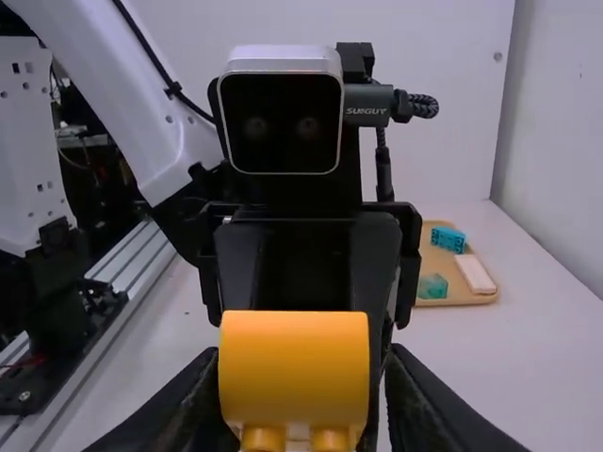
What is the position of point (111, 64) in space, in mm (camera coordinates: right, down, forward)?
(-123, -107, 236)

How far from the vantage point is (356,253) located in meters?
0.14

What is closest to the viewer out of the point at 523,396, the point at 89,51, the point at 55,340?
the point at 89,51

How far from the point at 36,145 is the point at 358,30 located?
600mm

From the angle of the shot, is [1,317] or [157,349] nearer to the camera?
[1,317]

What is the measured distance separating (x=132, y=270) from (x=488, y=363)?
549 mm

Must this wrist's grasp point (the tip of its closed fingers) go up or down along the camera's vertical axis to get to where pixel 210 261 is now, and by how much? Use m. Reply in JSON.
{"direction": "up", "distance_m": 0.020}

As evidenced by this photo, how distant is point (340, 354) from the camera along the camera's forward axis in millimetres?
75

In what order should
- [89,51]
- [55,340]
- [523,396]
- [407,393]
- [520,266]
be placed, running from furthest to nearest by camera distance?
[520,266] > [55,340] > [523,396] > [89,51] > [407,393]

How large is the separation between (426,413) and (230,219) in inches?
4.75

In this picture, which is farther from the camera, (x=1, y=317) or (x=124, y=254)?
(x=124, y=254)

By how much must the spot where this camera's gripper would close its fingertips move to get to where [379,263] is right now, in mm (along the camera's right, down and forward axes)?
(26, -23, 37)

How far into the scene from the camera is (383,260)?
0.434 feet

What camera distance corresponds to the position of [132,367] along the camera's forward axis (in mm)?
465

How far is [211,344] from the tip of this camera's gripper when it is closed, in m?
0.43

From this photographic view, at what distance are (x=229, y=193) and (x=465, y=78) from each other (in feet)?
2.21

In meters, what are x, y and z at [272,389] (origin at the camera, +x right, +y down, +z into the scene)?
(-0.006, 0.033, 0.076)

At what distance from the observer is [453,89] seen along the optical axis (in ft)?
2.46

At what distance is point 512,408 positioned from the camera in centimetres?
37.0

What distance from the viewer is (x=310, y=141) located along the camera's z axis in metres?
0.14

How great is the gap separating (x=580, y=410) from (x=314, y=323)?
1.395ft

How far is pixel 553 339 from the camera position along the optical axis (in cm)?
44.7

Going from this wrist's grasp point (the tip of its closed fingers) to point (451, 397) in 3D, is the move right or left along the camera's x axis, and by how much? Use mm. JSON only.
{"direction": "right", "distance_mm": 26}

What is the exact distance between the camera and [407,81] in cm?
74.5

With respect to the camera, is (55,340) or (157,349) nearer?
(55,340)

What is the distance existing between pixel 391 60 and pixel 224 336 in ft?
2.53

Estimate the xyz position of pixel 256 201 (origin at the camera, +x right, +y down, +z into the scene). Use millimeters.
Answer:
(-21, -13, 168)
